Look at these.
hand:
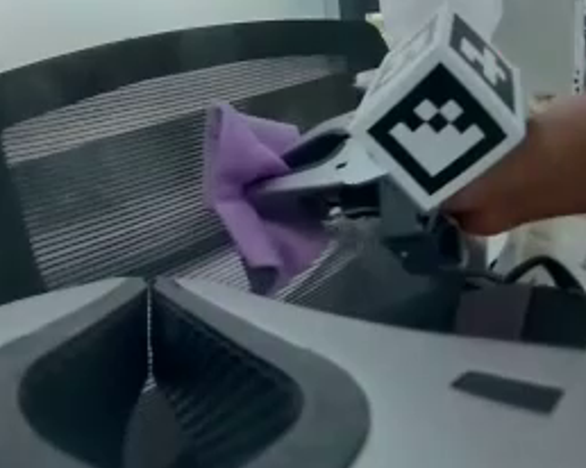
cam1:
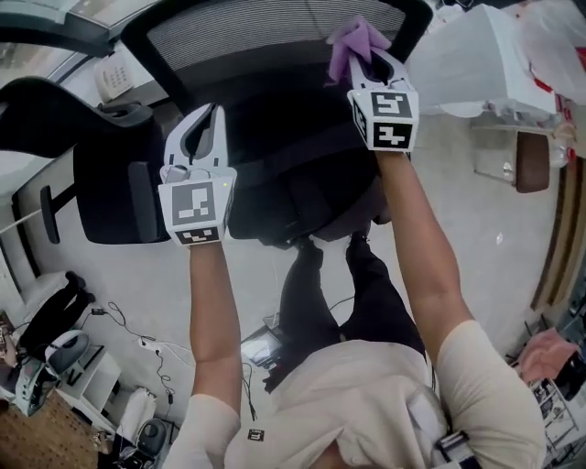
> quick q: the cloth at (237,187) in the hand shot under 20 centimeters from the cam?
no
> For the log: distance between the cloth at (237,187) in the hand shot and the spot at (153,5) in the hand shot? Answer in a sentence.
The spot at (153,5) in the hand shot lies at a distance from the cloth at (237,187) in the hand shot of about 67 centimeters.
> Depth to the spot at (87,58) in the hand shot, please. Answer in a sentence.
The depth of the spot at (87,58) in the hand shot is 21 centimeters.
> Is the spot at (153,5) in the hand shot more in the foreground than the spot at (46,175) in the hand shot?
no
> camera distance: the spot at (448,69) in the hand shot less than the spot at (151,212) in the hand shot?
yes
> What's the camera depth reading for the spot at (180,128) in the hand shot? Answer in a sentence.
The spot at (180,128) in the hand shot has a depth from the camera of 29 centimeters.
